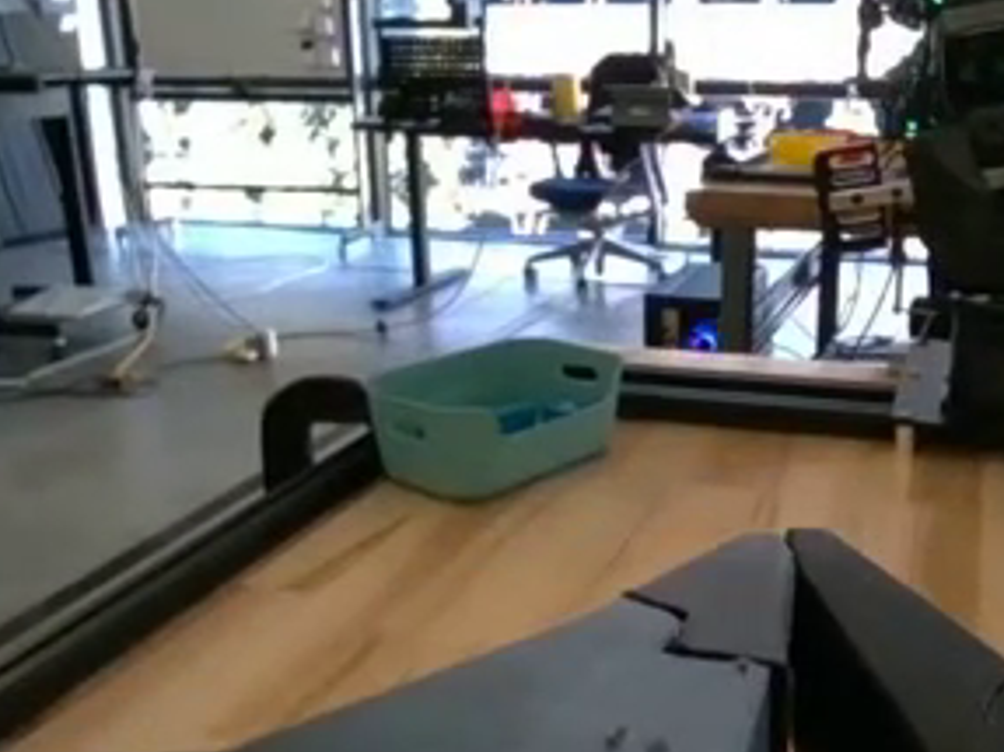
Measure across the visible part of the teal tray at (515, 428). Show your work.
Actual span ≈ 15.7 cm
Edge pixels: (379, 449), (616, 388)
Span in the image = √((616 - 379)² + (449 - 388)²) = 245 px
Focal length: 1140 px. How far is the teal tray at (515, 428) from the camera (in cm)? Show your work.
Distance = focal length × actual span / span in the image = 1140 × 15.7 / 245 = 73.1 cm
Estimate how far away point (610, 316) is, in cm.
403.8
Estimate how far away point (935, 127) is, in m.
0.577
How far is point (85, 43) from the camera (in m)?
4.473
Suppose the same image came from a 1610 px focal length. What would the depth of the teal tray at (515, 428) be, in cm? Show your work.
Distance = focal length × actual span / span in the image = 1610 × 15.7 / 245 = 103.2 cm
